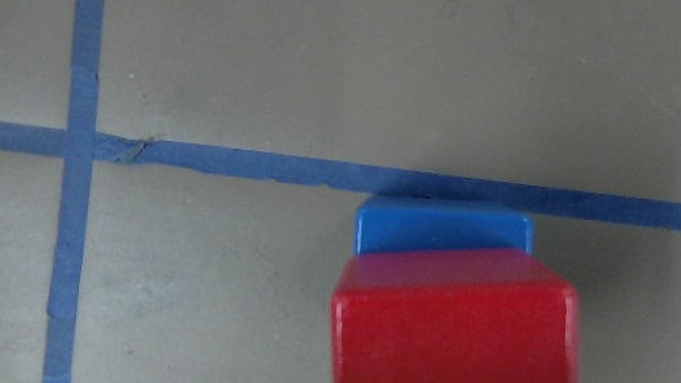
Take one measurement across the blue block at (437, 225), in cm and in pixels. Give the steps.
True span ≈ 4.9 cm
Edge pixels: (356, 225), (531, 225)
Span in the image = 531 - 356 = 175 px
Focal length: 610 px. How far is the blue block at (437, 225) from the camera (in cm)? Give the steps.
Depth = focal length * true span / span in the image = 610 * 4.9 / 175 = 17.1 cm
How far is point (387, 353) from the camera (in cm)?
12.6
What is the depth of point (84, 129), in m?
0.215
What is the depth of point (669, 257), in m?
0.221
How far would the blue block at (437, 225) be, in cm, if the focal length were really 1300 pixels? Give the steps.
Depth = focal length * true span / span in the image = 1300 * 4.9 / 175 = 36.4 cm
